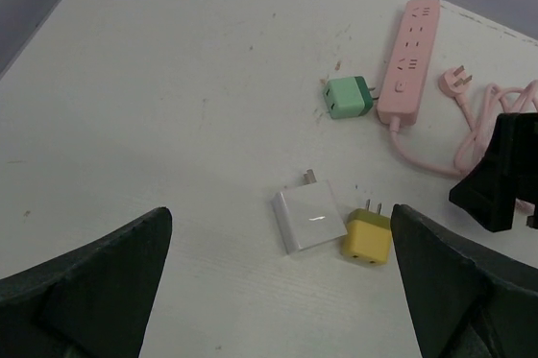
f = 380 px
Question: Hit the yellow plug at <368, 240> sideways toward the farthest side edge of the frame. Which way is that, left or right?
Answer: Left

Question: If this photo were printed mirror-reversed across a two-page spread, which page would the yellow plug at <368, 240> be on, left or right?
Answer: Left

